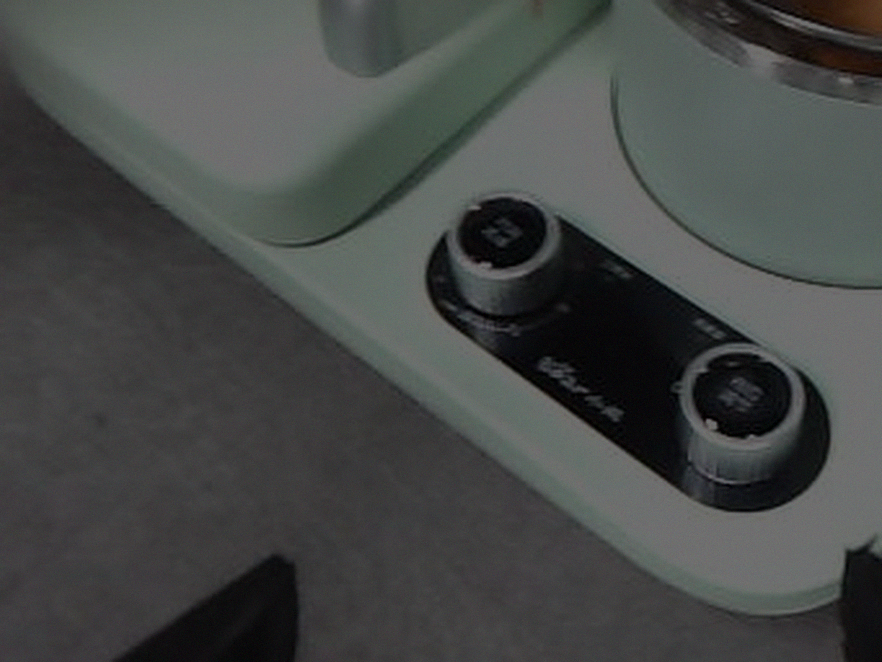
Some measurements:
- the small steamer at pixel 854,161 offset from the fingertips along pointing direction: 7.5 inches
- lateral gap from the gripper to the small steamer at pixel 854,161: 2.9 inches right
